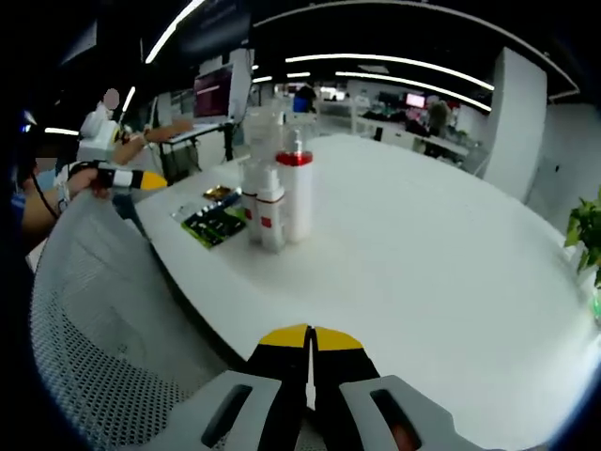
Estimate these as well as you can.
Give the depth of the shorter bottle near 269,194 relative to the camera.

22.3cm

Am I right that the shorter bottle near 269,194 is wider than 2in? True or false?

false

